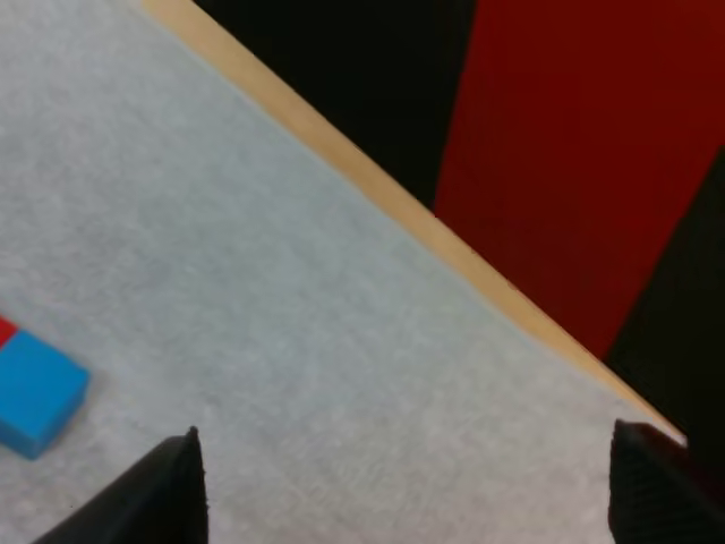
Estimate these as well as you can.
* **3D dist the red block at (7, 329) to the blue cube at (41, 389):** 3 centimetres
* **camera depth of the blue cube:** 33 centimetres
